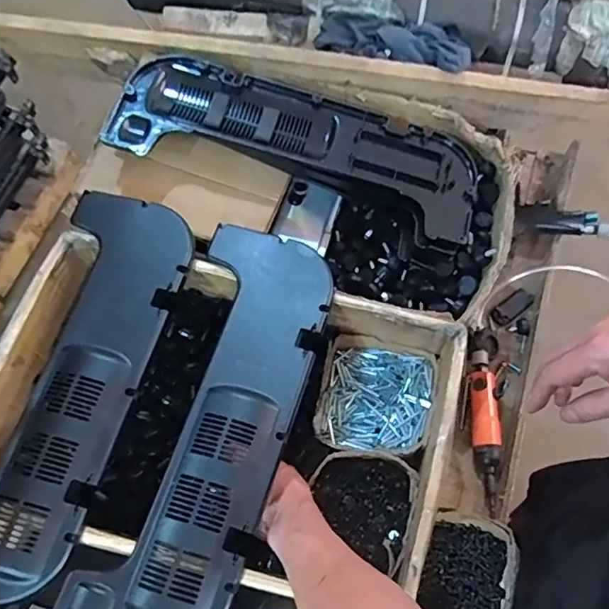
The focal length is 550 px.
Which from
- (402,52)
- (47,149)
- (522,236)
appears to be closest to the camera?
(402,52)

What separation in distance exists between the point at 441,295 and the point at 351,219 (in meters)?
0.18

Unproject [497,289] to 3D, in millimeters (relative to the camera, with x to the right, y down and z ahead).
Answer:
(319, -21, 902)

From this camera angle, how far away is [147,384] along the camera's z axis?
2.416 feet

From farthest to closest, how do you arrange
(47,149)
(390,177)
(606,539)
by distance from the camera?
1. (47,149)
2. (390,177)
3. (606,539)

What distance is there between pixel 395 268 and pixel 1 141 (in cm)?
132.6

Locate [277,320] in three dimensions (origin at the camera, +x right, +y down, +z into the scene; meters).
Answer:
(-0.030, 0.022, 0.654)

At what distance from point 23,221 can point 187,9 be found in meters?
0.96

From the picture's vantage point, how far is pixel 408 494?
656 mm

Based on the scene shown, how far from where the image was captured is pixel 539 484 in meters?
0.97

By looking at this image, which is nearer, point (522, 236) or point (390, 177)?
point (390, 177)

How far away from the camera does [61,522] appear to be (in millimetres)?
553

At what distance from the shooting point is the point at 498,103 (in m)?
0.86

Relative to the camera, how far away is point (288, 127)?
80.6cm

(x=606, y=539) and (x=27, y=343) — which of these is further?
(x=27, y=343)

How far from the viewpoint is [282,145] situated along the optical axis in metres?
0.80

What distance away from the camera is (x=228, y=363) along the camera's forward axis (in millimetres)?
627

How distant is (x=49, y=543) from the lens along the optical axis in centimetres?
54.5

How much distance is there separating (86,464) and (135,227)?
0.30 metres

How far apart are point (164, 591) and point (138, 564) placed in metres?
0.04

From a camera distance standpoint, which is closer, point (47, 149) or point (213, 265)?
point (213, 265)

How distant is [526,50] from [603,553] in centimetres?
70.7

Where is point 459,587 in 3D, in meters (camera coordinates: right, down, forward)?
(0.200, 0.365, 0.656)
